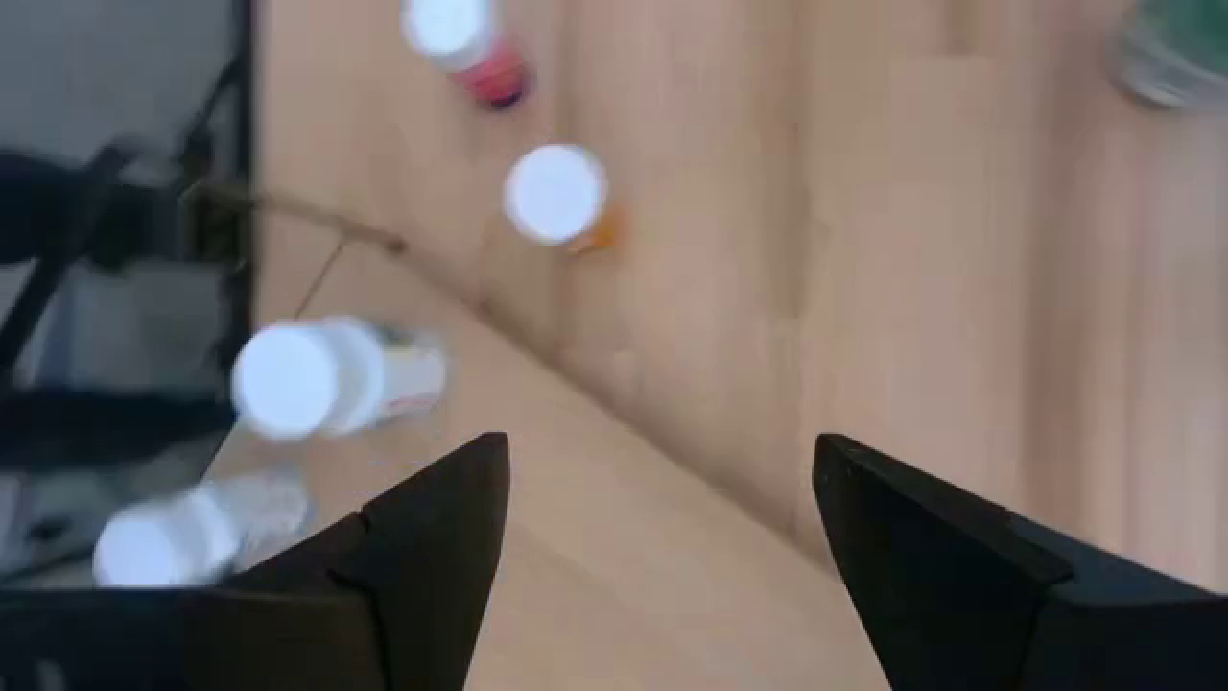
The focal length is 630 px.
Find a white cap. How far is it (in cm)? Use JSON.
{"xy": [557, 181], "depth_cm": 29.1}
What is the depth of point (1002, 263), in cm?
31.9
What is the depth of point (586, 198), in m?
0.288
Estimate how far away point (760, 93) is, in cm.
33.9
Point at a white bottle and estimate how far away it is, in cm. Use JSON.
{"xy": [334, 375], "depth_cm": 22.9}
